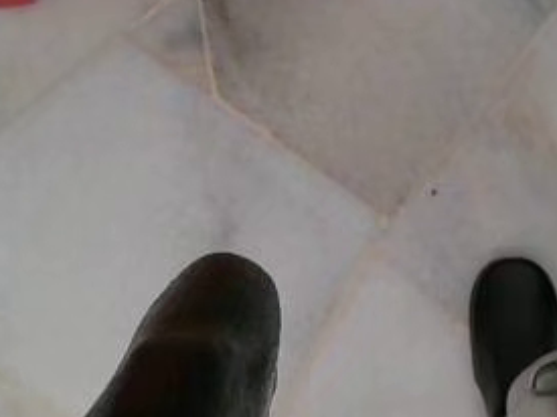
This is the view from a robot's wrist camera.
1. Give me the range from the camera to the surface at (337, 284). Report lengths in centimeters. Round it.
64 centimeters.
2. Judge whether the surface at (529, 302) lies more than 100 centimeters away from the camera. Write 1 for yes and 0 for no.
0
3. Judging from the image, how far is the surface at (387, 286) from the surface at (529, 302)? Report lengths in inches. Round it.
4 inches.
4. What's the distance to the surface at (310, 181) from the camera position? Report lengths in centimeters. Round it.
64 centimeters.
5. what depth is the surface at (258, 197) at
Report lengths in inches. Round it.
26 inches.
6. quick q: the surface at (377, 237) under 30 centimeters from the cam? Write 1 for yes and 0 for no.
0
